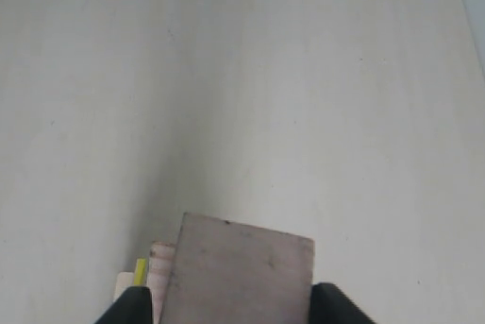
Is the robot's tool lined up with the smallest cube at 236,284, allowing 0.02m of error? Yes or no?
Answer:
yes
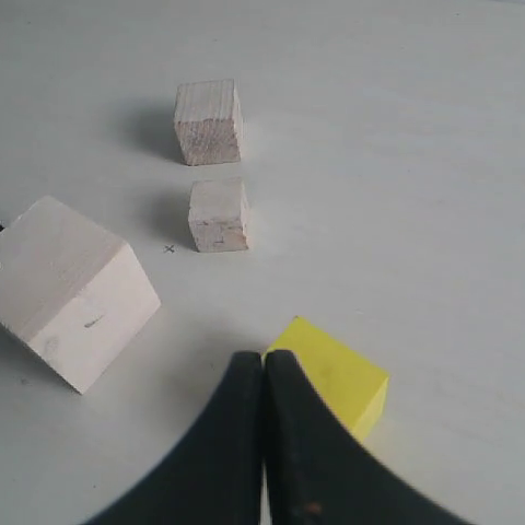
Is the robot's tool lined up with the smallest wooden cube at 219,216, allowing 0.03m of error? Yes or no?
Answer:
no
